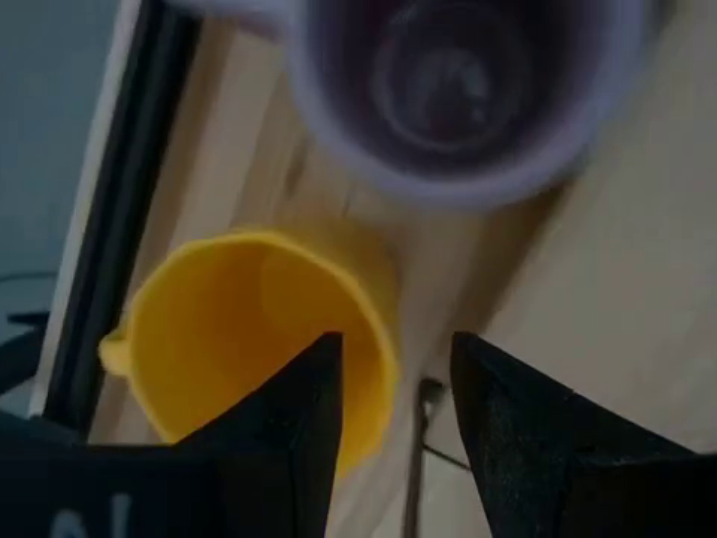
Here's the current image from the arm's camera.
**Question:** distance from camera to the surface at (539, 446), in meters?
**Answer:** 0.066 m

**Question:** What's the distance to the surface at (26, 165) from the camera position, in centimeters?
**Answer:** 117.2 cm

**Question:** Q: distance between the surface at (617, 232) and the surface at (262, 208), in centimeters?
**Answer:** 14.6 cm

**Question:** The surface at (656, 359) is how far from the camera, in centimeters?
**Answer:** 16.9 cm

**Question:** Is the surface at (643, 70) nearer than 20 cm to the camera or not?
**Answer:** Yep

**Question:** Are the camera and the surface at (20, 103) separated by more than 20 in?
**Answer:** Yep

